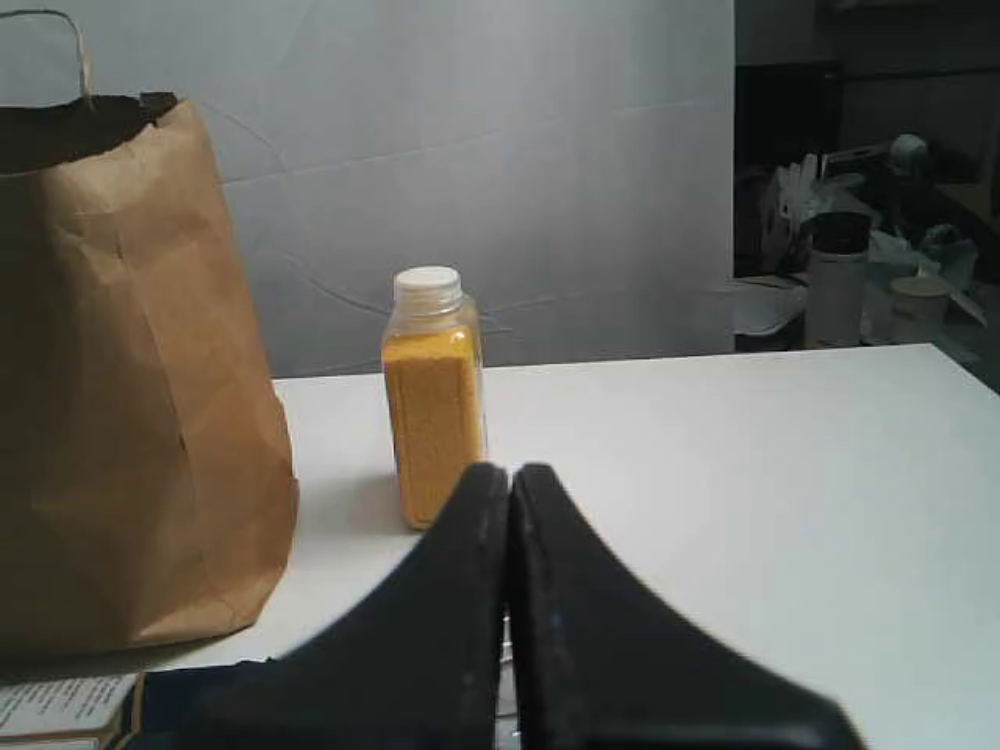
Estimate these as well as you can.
lateral correction for the brown paper bag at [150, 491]: Left.
the brown paper bag ahead of fingertips along the tool axis: 0.218 m.
